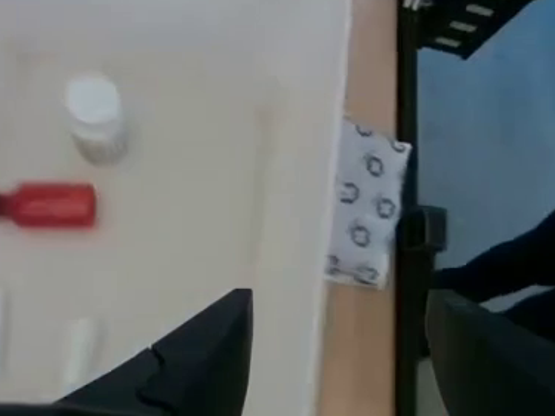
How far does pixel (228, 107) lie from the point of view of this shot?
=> That's 534 mm.
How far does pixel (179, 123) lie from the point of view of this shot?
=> That's 517 mm.
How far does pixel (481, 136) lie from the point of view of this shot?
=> That's 1614 mm.
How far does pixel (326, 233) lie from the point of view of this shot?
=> That's 297 mm.
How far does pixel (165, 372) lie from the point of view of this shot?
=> That's 66 mm.
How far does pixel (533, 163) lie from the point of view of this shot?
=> That's 1640 mm.
